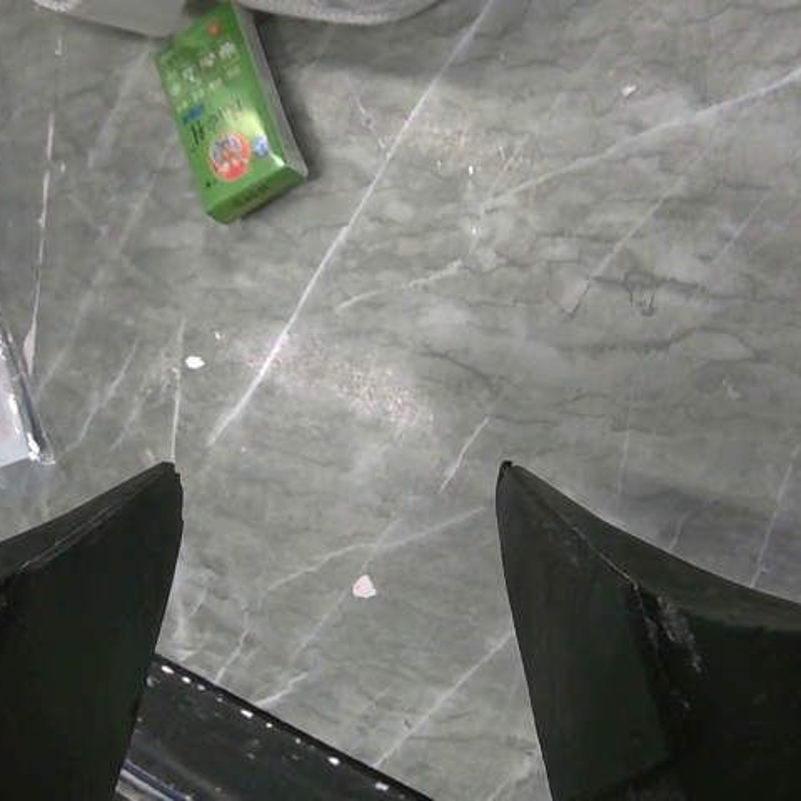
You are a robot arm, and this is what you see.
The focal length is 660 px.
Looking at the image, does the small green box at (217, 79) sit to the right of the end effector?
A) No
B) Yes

A) No

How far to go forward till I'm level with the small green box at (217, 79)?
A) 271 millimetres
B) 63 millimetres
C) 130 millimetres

C) 130 millimetres

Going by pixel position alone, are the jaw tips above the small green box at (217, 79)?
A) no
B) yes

A) no

